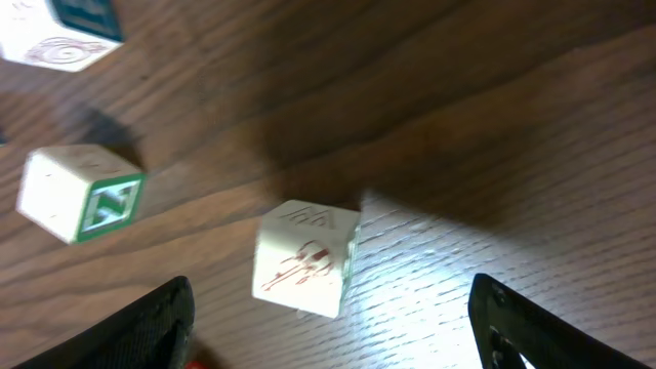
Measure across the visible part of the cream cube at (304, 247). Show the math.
Physical size ~ 3.9 cm
Edge pixels: (294, 307), (313, 202)
Size in pixels = sqrt((313 - 294)**2 + (307 - 202)**2) = 107 px
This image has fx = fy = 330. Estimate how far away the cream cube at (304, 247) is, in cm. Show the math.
Distance from the camera = focal length * physical size / size in pixels = 330 * 3.9 / 107 = 12.0 cm
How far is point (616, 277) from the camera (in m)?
0.11
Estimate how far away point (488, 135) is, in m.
0.12
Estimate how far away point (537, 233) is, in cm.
11.8
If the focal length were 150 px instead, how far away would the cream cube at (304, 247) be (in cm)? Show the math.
Distance from the camera = focal length * physical size / size in pixels = 150 * 3.9 / 107 = 5.5 cm
